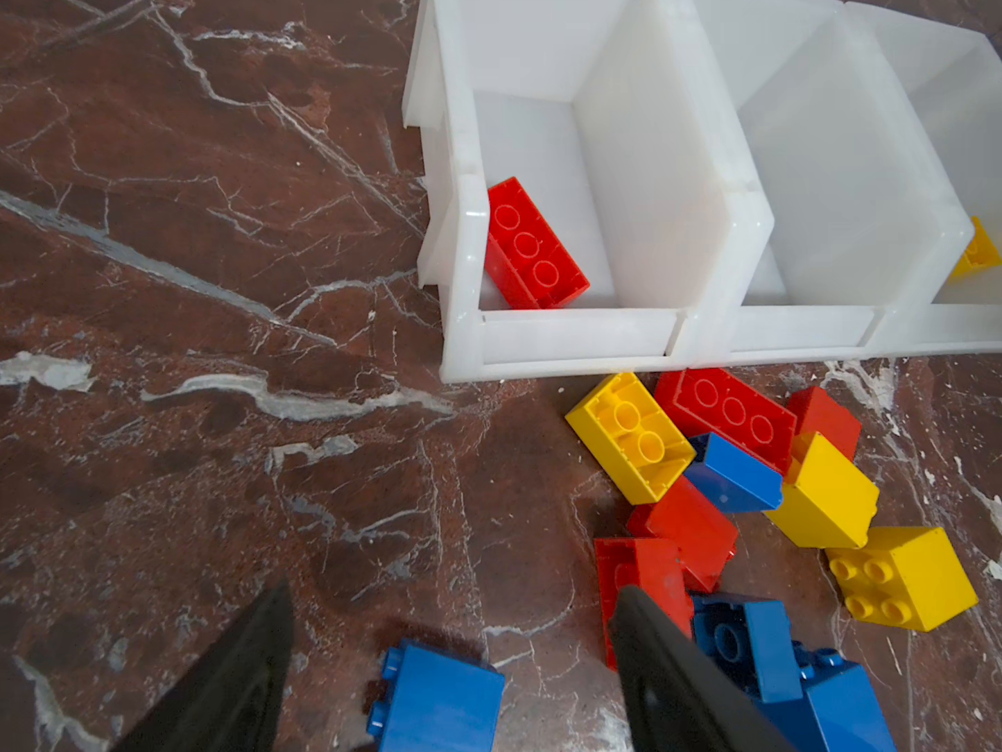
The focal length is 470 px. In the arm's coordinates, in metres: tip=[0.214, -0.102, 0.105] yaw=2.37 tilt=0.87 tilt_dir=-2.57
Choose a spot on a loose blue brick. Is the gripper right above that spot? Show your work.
Loose blue brick: at (437, 707)
Going straight down, the gripper lands at: (382, 582)
Gap right in the image ≈ 0.019 m
Gap up in the image ≈ -0.036 m
Image right, in the arm's axes = (cos(yaw), sin(yaw)) = (cos(2.37), sin(2.37)) = (-0.717, 0.697)
Image up, in the arm's axes = (-sin(yaw), cos(yaw)) = (-0.697, -0.717)
Move = gap right × image right + gap up × image up = 0.019 × (-0.717, 0.697) + (-0.036) × (-0.697, -0.717) = (0.011, 0.039) m
Target = tip + move = (0.214, -0.102) + (0.011, 0.039) = (0.225, -0.063) m
Distance to move = √(0.011² + 0.039²) = 0.041 m
Lined up (within 0.02 m)? 0.041 ≥ 0.02, so no
